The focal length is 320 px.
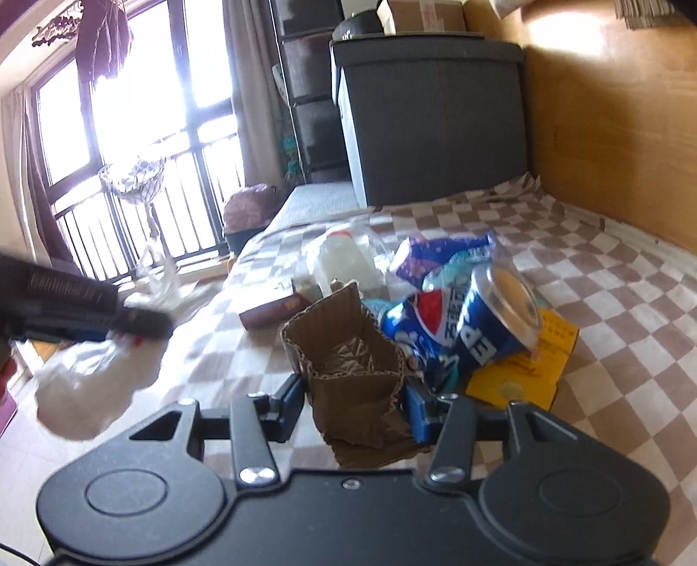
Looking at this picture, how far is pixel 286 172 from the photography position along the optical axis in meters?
1.711

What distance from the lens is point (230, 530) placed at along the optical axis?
4.0 centimetres

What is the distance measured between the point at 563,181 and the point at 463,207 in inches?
8.11

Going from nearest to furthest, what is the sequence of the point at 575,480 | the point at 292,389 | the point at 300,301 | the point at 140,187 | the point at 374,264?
the point at 575,480 < the point at 292,389 < the point at 300,301 < the point at 374,264 < the point at 140,187

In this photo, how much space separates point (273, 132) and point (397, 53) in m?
1.390

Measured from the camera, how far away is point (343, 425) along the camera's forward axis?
12.4 cm

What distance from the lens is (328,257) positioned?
1.225 ft

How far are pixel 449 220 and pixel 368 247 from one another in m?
0.226

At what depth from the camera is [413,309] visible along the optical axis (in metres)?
0.220

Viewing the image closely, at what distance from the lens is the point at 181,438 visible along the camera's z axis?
64mm

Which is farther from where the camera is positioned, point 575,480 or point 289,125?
point 289,125

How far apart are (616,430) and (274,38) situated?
2117 mm

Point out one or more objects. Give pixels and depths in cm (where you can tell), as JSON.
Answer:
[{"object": "milky plastic bottle", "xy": [345, 261], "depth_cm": 36.2}, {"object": "crumpled brown cardboard sleeve", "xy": [353, 361]}, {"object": "yellow flat pack", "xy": [536, 361], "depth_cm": 17.2}, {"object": "red box", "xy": [270, 312], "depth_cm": 31.9}]

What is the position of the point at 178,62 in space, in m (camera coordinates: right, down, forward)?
(-1.175, -1.577, 1.457)

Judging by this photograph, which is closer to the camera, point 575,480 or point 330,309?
point 575,480

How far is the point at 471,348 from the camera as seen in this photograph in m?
0.165

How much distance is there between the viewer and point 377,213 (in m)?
0.571

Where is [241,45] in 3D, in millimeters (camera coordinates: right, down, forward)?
(-660, -1481, 1345)
